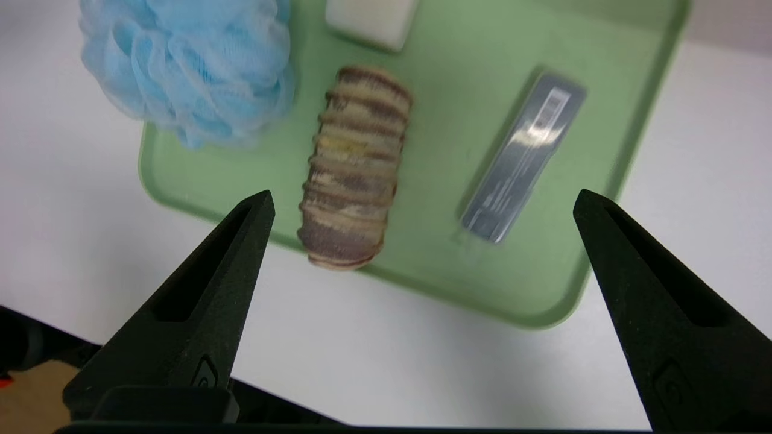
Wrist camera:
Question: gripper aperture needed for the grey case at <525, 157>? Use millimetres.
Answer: 34 millimetres

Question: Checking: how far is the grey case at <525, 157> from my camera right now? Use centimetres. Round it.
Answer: 28 centimetres

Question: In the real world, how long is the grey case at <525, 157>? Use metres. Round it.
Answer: 0.13 metres

